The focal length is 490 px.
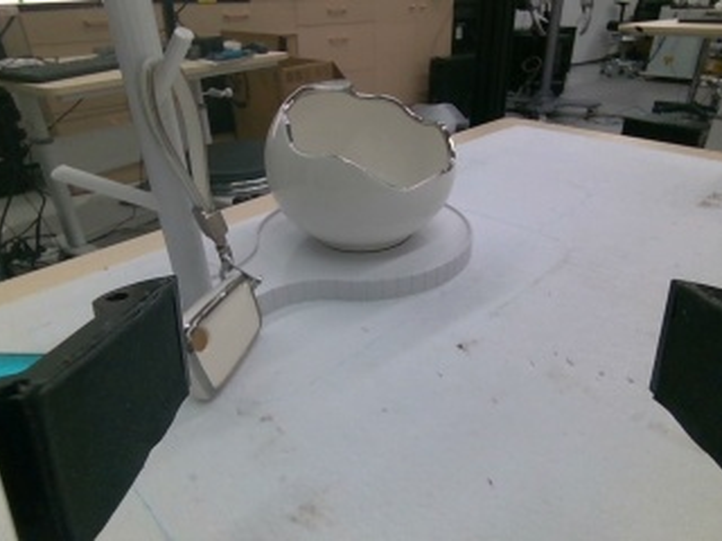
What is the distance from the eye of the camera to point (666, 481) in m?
0.200

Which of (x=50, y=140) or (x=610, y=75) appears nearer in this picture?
(x=50, y=140)

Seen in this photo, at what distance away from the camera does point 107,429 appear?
0.218ft

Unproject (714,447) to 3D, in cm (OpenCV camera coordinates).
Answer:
(5.9, 2.9, 8.0)

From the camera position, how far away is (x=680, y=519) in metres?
0.185

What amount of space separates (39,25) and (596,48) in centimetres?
413.7

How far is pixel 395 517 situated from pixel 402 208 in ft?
0.607

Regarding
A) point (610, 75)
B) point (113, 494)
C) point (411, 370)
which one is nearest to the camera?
point (113, 494)

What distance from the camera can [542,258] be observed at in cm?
36.8

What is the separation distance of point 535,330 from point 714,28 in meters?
1.951

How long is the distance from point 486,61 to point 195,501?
1.699m

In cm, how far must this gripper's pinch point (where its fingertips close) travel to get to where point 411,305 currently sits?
20.5

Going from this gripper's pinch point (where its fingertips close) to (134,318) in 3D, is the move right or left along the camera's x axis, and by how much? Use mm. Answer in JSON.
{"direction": "left", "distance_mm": 46}

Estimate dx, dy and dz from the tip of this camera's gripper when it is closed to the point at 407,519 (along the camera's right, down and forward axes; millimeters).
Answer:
(6, 89, 76)

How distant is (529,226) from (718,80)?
14.506 ft

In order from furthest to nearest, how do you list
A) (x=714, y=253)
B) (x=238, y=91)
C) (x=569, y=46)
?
1. (x=569, y=46)
2. (x=238, y=91)
3. (x=714, y=253)

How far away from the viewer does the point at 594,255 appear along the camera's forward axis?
14.50 inches

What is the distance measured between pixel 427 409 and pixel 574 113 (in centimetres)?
370.0

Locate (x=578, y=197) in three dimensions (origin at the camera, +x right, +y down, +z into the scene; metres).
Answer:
(0.213, -0.072, 0.473)

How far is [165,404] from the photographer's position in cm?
8.3

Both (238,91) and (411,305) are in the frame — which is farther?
(238,91)

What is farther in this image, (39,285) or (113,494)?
(39,285)

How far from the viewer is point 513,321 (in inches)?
11.77

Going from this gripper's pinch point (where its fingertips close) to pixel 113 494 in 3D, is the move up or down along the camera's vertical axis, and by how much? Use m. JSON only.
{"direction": "down", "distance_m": 0.024}

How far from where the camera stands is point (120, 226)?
1921 millimetres

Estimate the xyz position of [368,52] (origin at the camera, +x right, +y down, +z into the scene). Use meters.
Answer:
(0.045, -1.230, 2.760)

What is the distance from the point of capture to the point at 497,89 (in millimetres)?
1519
